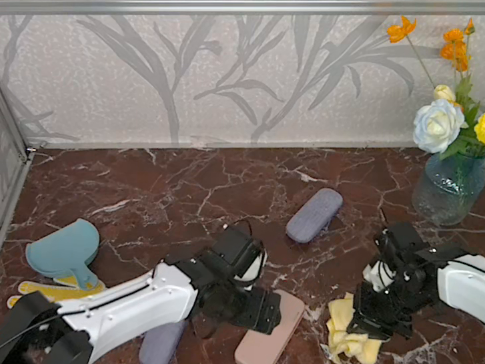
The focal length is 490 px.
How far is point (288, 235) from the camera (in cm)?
104.7
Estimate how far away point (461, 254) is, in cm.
64.7
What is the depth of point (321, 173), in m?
1.184
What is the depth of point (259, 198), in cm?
113.4
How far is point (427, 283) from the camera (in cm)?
65.9
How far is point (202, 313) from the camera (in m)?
0.644
